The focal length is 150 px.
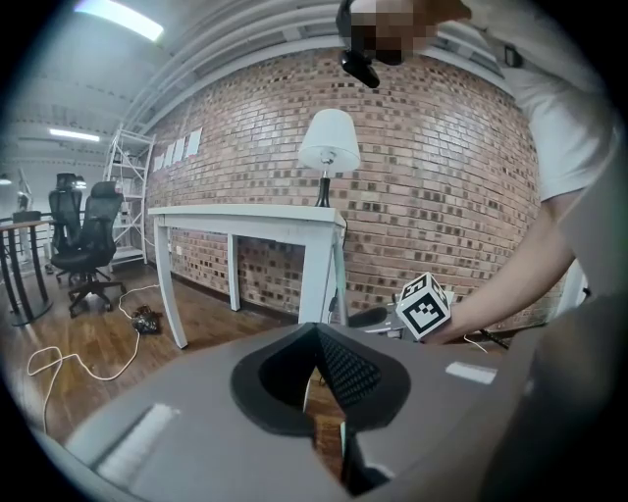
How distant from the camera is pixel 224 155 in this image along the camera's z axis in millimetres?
975

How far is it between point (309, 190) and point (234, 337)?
3.384 feet

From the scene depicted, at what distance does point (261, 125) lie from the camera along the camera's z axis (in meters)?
0.871

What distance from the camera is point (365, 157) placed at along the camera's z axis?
2.500ft

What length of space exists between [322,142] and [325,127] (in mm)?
65

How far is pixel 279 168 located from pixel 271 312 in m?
1.029

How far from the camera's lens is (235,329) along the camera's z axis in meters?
0.849

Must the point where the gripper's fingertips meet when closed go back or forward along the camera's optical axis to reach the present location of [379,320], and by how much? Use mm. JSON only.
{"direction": "forward", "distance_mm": 152}

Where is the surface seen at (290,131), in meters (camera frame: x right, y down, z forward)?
(-0.149, -0.793, 0.835)

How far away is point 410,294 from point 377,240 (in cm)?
66.0

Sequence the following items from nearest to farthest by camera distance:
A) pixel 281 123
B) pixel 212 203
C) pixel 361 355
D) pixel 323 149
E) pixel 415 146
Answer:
pixel 361 355, pixel 323 149, pixel 415 146, pixel 281 123, pixel 212 203

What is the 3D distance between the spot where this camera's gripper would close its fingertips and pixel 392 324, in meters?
0.205

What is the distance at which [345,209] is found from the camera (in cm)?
83.3

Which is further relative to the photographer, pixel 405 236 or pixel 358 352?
pixel 405 236

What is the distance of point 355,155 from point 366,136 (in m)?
0.556

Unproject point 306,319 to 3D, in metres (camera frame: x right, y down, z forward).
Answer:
(-0.015, 0.158, 0.315)

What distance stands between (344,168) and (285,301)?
0.900 metres

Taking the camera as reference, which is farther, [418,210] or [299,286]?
[299,286]

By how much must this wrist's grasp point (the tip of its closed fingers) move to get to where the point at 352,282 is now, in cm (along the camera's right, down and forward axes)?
(23.5, 15.3, 77.1)

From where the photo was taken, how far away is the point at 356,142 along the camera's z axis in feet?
1.385

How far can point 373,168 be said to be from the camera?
762mm

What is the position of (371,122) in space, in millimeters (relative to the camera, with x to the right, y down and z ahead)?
(361, -793, 713)

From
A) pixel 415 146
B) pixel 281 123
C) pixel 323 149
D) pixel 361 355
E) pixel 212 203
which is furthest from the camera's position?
pixel 212 203

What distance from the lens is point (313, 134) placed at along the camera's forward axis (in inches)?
14.89

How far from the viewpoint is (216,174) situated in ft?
3.323

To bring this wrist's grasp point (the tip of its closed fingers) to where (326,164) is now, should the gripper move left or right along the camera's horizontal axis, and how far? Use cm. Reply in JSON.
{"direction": "right", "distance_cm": 3.7}
